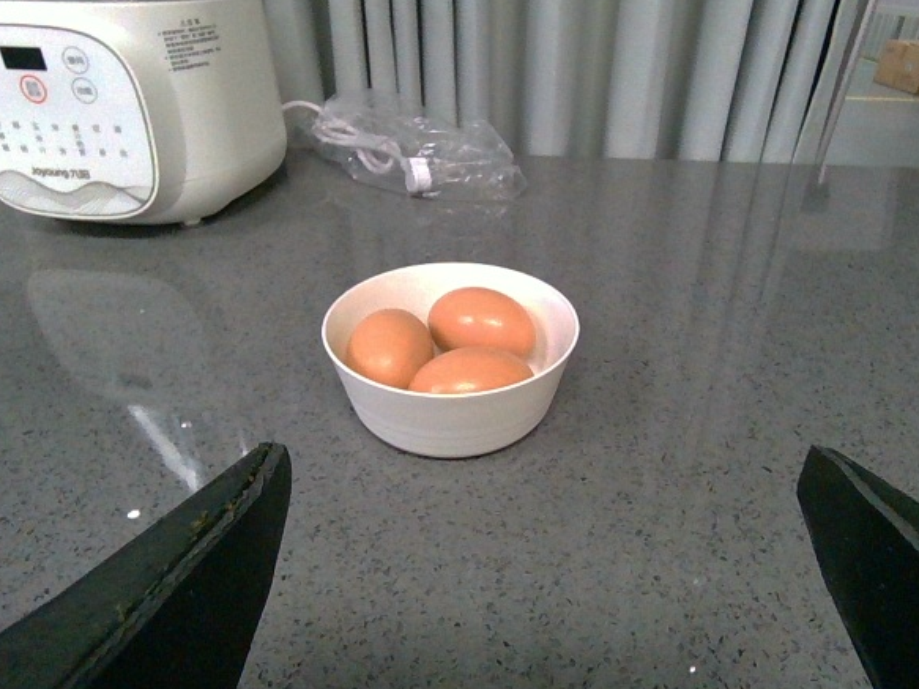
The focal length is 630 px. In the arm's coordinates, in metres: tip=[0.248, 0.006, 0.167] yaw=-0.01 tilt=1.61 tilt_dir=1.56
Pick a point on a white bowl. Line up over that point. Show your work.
White bowl: pixel (451, 410)
Going straight down, the gripper lands: below the image
Error right in the image ≈ -0.022 m
Error up in the image ≈ 0.129 m
Image right, in the arm's axes = (cos(yaw), sin(yaw)) = (cos(-0.01), sin(-0.01)) = (1.000, -0.010)
Image up, in the arm's axes = (-sin(yaw), cos(yaw)) = (0.010, 1.000)
Move = error right * image right + error up * image up = -0.022 * (1.000, -0.010) + 0.129 * (0.010, 1.000) = (-0.021, 0.129) m
Target = tip + move = (0.248, 0.006) + (-0.021, 0.129) = (0.227, 0.135) m
Distance to move = sqrt((-0.021)^2 + 0.129^2) = 0.131 m
Lined up already (within 0.02 m)? 0.131 >= 0.02, so no
